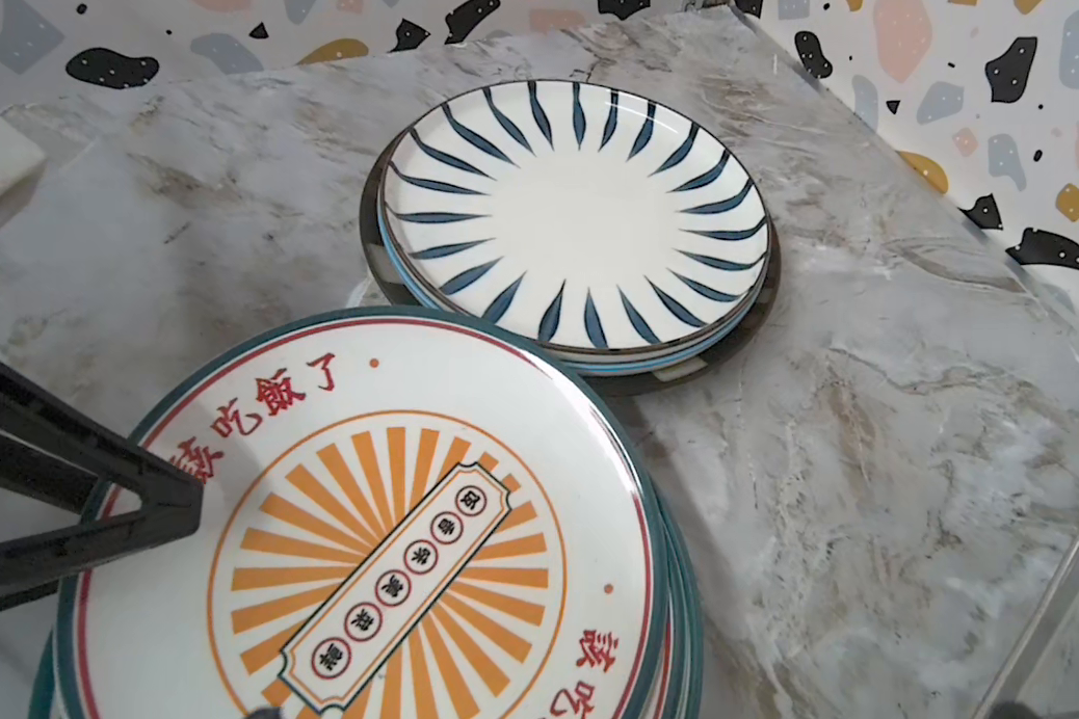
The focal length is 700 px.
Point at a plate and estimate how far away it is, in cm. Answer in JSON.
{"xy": [575, 216], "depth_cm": 37.5}
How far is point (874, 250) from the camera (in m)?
0.452
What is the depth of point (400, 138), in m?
0.367
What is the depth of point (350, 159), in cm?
40.9
